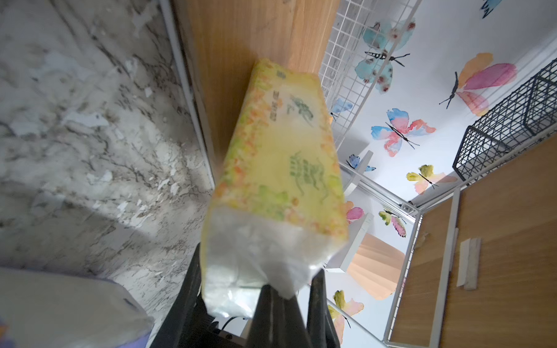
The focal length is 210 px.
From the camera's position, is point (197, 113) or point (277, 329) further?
point (197, 113)

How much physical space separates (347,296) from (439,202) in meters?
0.431

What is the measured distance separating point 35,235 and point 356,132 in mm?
657

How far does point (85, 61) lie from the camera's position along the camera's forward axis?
0.075 metres

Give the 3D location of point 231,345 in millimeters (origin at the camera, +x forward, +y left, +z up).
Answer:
(152, 35, -120)

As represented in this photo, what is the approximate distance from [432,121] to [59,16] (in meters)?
0.610

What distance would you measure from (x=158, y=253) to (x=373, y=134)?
59.2 cm

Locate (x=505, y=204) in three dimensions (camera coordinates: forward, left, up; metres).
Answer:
(0.200, -0.213, -0.027)

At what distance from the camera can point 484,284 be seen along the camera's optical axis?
0.172 m

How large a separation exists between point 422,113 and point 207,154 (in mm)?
526

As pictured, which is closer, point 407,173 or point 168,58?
point 168,58

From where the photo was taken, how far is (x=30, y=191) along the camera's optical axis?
3.20 inches

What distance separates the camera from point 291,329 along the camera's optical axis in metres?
0.066

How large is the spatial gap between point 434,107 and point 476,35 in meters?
0.139

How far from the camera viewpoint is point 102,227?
12.2cm

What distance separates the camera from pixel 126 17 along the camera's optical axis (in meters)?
0.079

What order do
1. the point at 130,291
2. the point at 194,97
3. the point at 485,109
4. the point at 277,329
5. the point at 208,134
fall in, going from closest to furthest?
the point at 277,329 → the point at 194,97 → the point at 208,134 → the point at 130,291 → the point at 485,109

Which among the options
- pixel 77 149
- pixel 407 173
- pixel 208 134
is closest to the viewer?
pixel 77 149

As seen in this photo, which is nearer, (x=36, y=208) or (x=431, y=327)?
(x=36, y=208)

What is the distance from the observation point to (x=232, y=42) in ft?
0.371

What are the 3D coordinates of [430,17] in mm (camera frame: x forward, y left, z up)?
(376, -267, 258)

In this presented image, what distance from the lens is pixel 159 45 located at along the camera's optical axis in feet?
0.311

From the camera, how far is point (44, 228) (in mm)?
94
